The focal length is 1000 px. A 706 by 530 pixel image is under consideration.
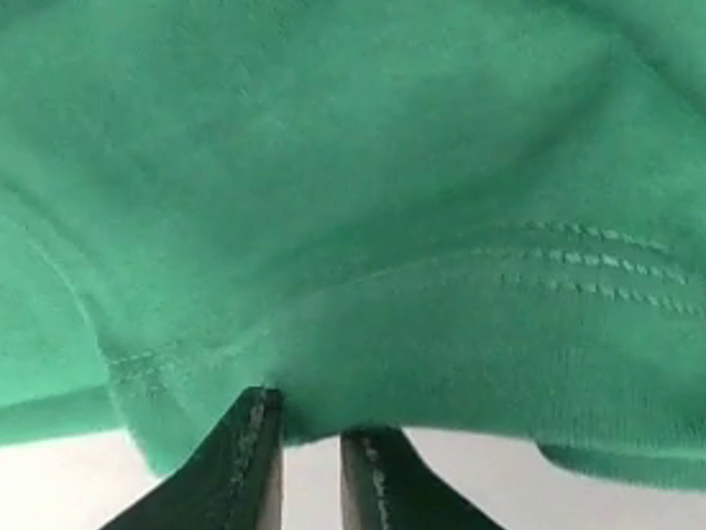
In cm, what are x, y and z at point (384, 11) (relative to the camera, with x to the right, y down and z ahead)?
(0.4, -3.2, 12.6)

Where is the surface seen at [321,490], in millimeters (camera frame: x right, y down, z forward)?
(-7, 48, 211)

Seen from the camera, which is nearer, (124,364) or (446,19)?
(446,19)

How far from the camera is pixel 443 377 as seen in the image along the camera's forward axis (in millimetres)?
144

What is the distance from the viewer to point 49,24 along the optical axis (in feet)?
0.437

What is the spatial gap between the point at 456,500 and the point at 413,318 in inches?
2.00

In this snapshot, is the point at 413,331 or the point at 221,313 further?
the point at 221,313

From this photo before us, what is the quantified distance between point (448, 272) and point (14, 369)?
101mm

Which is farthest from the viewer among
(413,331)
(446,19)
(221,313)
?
(221,313)

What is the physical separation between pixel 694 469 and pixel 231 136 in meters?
0.081

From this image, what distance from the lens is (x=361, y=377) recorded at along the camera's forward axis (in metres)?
0.151

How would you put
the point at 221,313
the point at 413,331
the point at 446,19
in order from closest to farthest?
1. the point at 446,19
2. the point at 413,331
3. the point at 221,313

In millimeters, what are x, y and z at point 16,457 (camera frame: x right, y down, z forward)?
(-80, 45, 231)

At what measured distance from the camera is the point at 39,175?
0.508 ft

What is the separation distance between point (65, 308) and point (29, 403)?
1.52 inches

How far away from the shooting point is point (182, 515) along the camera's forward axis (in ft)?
0.310

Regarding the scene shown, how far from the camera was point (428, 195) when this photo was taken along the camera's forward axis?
0.145m

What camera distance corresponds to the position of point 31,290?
180 millimetres

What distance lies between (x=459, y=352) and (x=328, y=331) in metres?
0.023

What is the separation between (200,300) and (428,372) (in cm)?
4.4

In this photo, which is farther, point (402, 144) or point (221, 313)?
point (221, 313)

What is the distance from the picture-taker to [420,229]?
148mm

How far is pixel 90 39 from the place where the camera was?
0.134 metres
